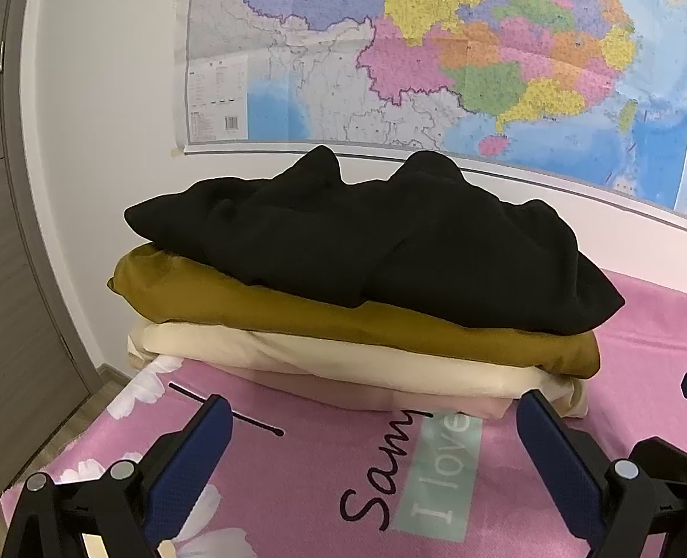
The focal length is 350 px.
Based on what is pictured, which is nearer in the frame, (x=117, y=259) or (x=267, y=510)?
(x=267, y=510)

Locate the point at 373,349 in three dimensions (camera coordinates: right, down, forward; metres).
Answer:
(0.020, 0.048, 0.236)

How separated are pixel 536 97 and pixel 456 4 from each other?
0.150 meters

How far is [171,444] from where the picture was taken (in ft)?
0.250

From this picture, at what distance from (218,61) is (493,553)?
0.662 meters

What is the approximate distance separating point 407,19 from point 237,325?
1.302 ft

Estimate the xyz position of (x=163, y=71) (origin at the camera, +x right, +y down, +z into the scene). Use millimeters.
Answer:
(-329, -372, 492)

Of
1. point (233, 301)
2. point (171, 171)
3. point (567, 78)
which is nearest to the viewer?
point (233, 301)

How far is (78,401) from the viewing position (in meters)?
1.065

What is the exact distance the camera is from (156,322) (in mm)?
305

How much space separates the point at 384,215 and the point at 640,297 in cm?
40.9

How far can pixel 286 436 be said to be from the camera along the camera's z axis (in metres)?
0.241

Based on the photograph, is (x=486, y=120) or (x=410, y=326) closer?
(x=410, y=326)

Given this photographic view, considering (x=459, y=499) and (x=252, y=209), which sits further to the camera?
(x=252, y=209)

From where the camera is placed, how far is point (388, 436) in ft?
0.792

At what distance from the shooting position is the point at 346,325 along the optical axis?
23.4 centimetres

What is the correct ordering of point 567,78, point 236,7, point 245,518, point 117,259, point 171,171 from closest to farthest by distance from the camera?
1. point 245,518
2. point 567,78
3. point 236,7
4. point 171,171
5. point 117,259

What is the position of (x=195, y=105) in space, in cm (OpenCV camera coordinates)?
(-25.2, -29.1, 50.1)

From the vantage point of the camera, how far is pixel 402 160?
0.435 metres

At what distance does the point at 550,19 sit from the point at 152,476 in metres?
0.499

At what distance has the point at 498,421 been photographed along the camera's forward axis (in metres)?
0.248

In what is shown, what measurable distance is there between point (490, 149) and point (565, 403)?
0.998 feet

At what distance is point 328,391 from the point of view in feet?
0.855
